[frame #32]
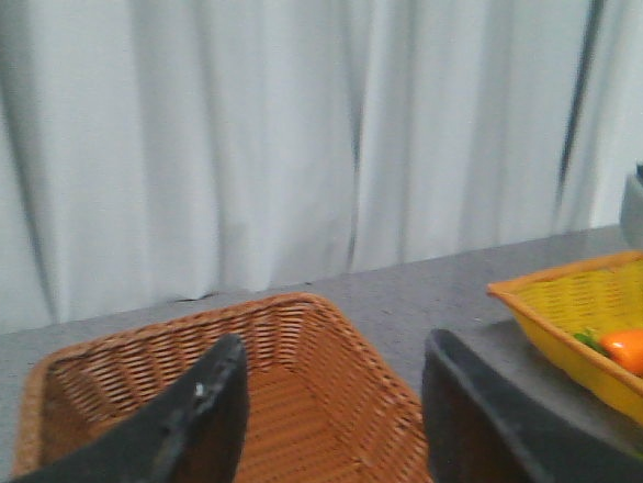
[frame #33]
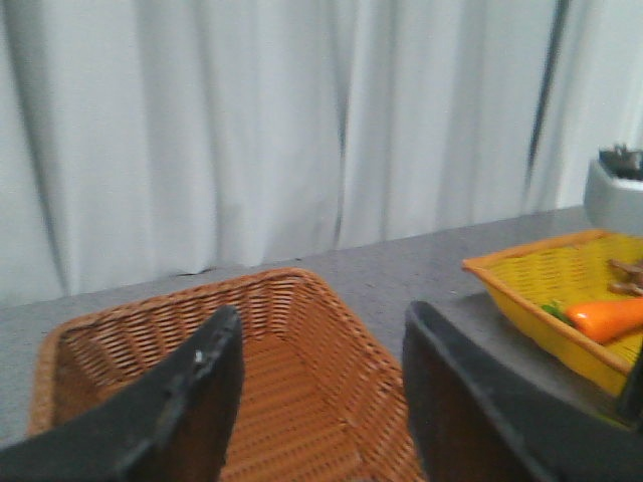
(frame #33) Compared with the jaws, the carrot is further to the right in the image.
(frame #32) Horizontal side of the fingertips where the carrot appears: right
